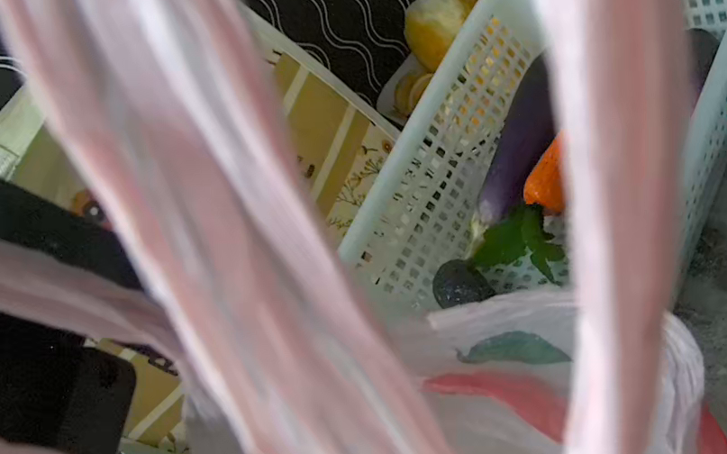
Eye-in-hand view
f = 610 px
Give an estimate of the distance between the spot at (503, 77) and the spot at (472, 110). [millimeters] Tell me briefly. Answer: Straight line: 44 mm.
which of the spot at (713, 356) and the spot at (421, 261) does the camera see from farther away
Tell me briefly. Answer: The spot at (421, 261) is further.
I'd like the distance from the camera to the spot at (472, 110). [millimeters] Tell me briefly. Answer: I'd say 527 mm.
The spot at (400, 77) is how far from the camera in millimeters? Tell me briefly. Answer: I'd estimate 767 mm.
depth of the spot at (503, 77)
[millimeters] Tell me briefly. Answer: Roughly 538 mm from the viewpoint.
